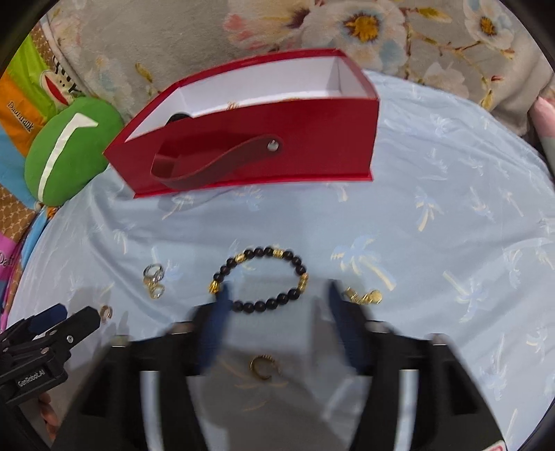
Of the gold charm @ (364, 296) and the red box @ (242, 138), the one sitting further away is the red box.
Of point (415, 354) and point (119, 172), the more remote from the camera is point (119, 172).
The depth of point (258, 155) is 0.19 m.
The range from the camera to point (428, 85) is 0.30 m.
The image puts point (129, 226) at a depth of 0.23 m.
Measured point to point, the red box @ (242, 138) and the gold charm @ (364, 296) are 0.17 m apart.
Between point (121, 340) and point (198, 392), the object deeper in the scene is point (198, 392).
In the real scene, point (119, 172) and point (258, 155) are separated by 0.20 m, point to point.
